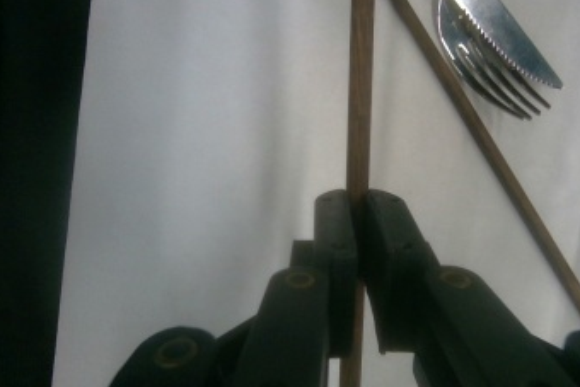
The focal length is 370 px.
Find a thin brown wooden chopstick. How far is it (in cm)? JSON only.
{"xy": [446, 75], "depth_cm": 15.7}
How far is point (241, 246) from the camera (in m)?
0.146
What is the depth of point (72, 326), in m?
0.135
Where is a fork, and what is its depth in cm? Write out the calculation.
Location: (490, 75)
Edge pixels: (435, 17), (531, 116)
Span in pixels = √((531 − 435)² + (116 − 17)²) = 138 px
Physical span ≈ 6.3 cm
Distance from the camera = focal length × physical span / span in pixels = 370 × 6.3 / 138 = 16.9 cm
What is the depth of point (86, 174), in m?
0.131
